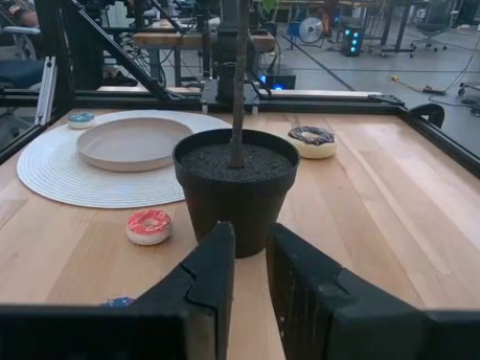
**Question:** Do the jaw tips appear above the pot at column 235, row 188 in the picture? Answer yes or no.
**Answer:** No.

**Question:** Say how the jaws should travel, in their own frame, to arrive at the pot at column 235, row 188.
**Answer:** 0.2 cm right; 4.3 cm down; 16.7 cm forward.

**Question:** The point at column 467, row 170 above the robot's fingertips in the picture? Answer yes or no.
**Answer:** Yes.

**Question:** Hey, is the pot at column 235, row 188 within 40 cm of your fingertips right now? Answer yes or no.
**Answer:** Yes.

